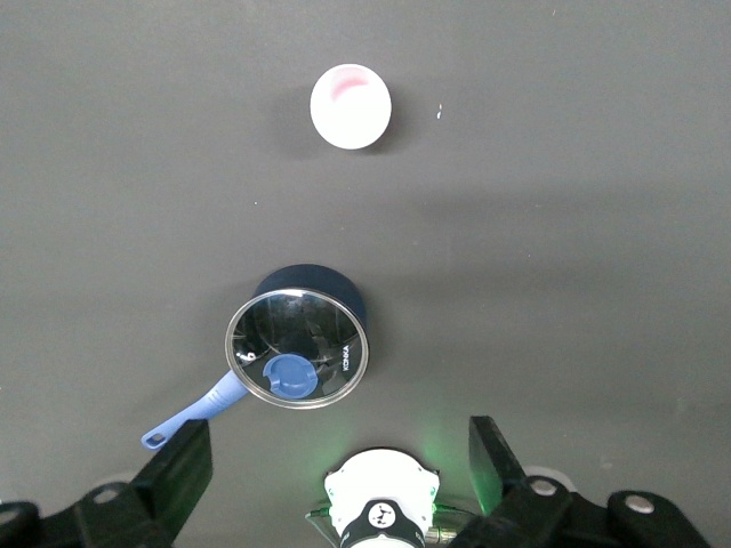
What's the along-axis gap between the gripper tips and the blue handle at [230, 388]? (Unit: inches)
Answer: 14.9 inches
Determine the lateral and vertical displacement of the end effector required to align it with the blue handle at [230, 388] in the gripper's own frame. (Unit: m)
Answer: 0.164 meters to the left / 0.109 meters down
